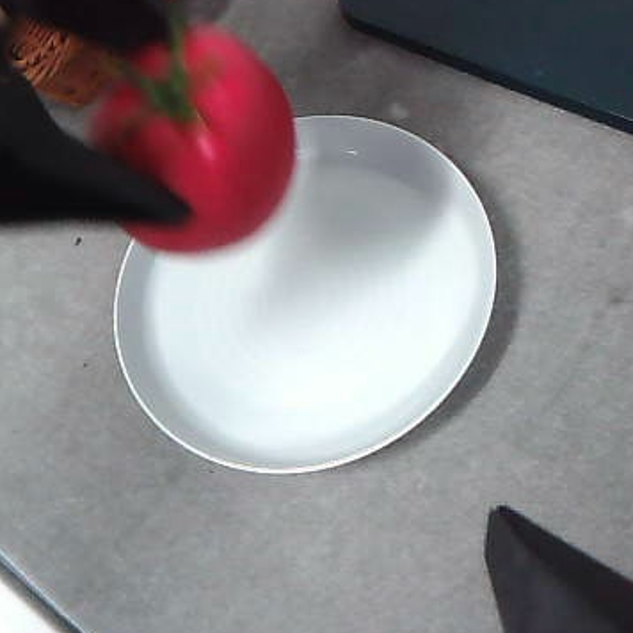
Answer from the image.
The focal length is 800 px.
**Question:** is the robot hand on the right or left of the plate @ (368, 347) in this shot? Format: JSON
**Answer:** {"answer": "left"}

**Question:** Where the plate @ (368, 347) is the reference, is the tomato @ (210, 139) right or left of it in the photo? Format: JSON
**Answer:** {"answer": "left"}

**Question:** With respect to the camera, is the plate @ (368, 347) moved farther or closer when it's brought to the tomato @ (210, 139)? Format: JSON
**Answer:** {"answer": "closer"}

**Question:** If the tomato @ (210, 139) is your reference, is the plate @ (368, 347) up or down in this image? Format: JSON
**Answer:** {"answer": "down"}

